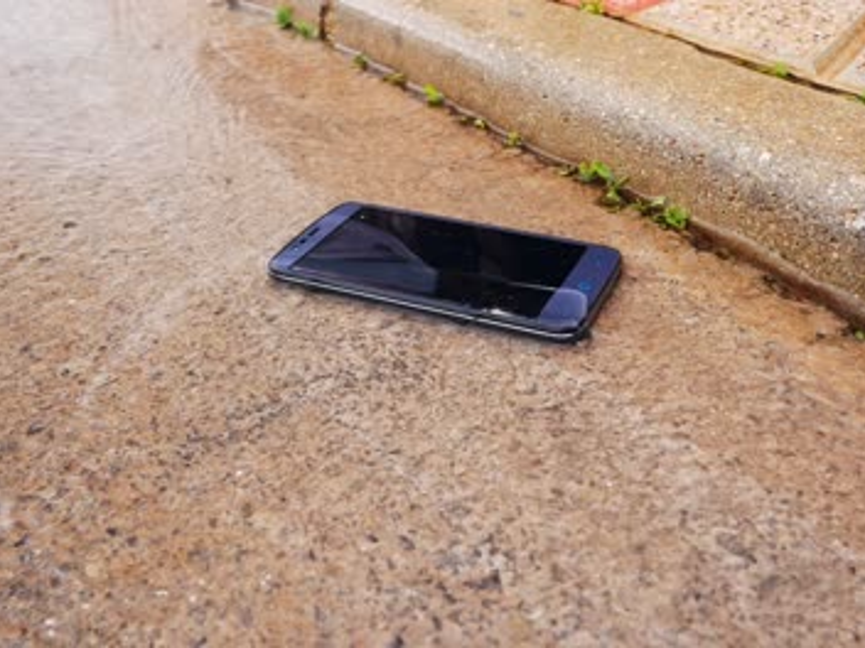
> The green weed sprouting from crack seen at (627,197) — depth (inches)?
22.8 inches
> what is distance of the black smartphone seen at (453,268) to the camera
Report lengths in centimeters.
50.5 centimeters
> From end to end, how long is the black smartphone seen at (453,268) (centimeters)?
13.9 centimeters
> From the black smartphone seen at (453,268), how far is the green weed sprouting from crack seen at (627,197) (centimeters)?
12.1 centimeters
